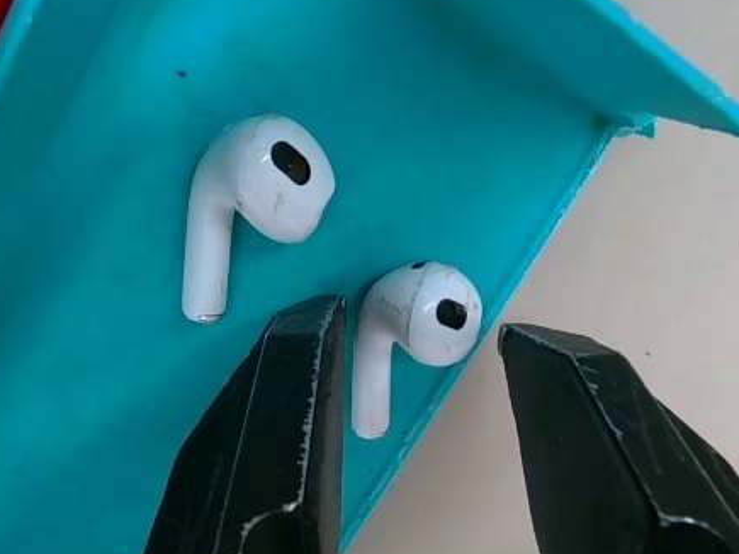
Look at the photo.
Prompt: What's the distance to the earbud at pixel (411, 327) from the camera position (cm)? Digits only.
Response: 9.5

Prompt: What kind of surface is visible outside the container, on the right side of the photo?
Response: It is a plain, pale beige or pinkish surface.

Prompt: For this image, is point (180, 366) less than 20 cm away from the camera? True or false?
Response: True

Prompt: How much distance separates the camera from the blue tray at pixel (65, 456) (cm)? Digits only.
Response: 10.7

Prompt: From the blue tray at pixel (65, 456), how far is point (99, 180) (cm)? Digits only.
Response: 4.5

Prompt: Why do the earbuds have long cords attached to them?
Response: They don't have cords; the earbuds in the photo are wireless.

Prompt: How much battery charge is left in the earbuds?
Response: The photo can't show how much charge they have left.

